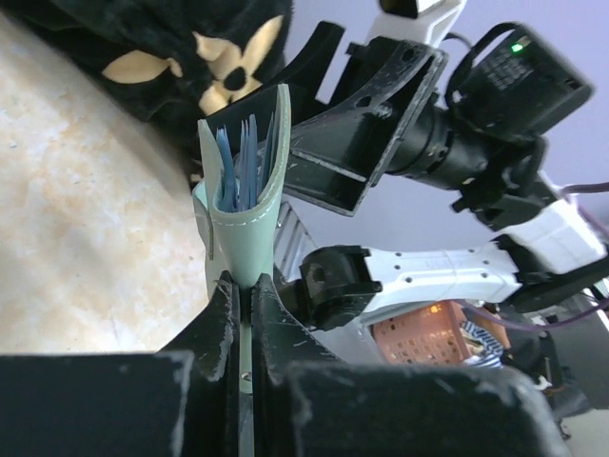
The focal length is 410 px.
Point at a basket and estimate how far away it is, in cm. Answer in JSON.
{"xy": [418, 337], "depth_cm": 83.5}
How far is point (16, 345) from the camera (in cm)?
27.4
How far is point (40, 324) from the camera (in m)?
0.295
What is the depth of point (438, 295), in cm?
49.1
